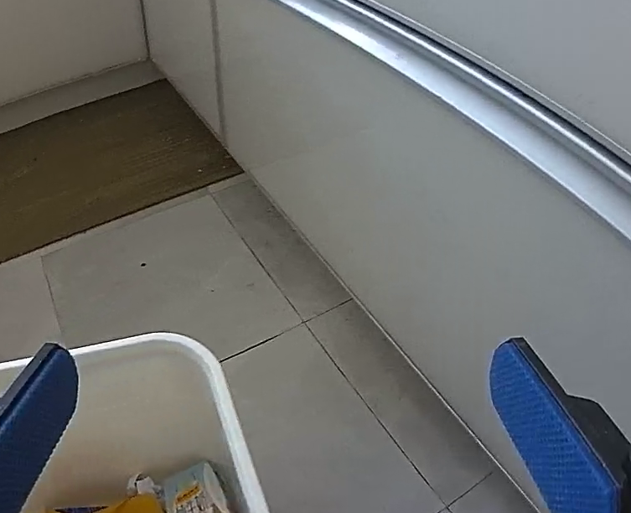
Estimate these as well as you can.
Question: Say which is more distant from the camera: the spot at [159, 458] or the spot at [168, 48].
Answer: As for the spot at [159, 458] and the spot at [168, 48], the farther away is the spot at [168, 48].

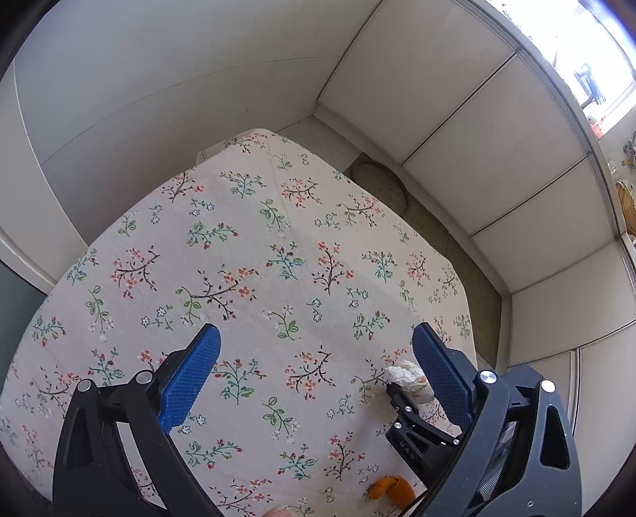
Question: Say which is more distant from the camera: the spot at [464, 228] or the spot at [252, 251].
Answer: As for the spot at [464, 228] and the spot at [252, 251], the farther away is the spot at [464, 228].

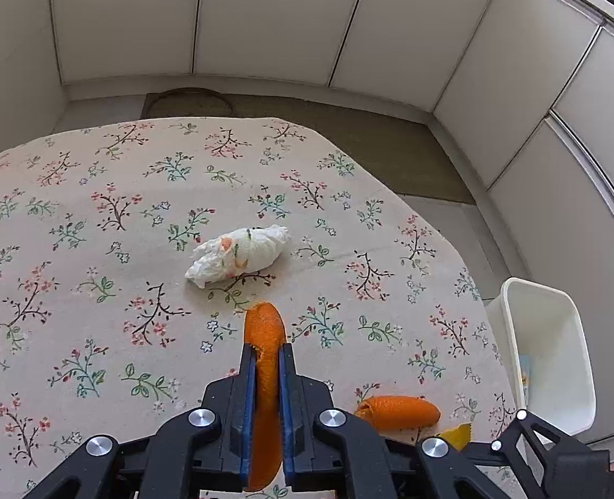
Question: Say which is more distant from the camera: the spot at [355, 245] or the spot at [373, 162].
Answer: As for the spot at [355, 245] and the spot at [373, 162], the farther away is the spot at [373, 162].

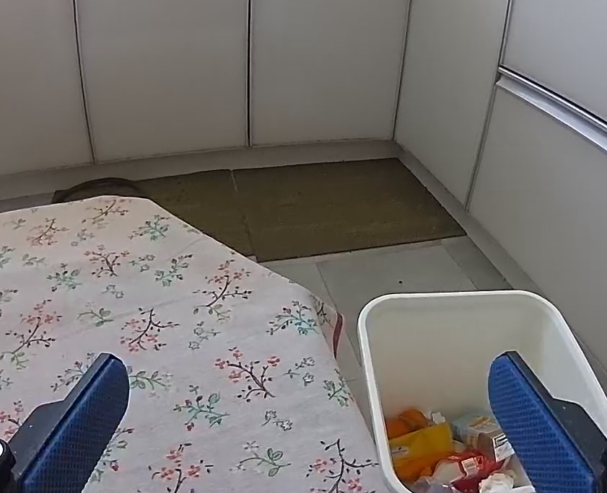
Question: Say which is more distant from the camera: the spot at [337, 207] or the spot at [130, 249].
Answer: As for the spot at [337, 207] and the spot at [130, 249], the farther away is the spot at [337, 207].

